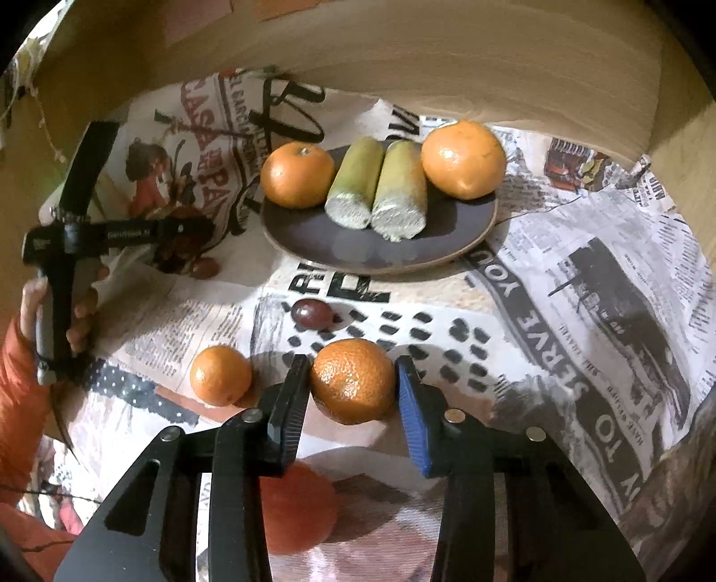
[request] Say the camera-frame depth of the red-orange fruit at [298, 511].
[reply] about 2.9 inches
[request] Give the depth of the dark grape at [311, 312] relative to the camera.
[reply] about 6.1 inches
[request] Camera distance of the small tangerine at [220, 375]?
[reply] about 4.8 inches
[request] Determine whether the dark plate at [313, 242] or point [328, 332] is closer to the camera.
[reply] point [328, 332]
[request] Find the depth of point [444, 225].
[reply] about 7.4 inches
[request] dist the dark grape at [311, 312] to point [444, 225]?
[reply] about 4.5 inches
